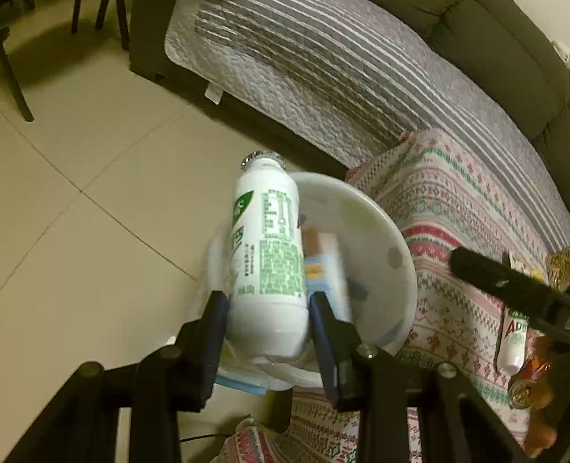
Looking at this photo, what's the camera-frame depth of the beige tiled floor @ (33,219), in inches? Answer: 15.0 inches.
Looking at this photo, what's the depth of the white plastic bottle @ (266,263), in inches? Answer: 4.5 inches.
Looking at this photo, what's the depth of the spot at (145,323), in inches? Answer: 15.9 inches.
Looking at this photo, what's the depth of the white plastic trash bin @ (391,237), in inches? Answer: 10.0 inches.
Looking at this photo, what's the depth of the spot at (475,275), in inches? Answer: 4.8 inches.
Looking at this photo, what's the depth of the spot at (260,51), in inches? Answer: 17.9 inches.
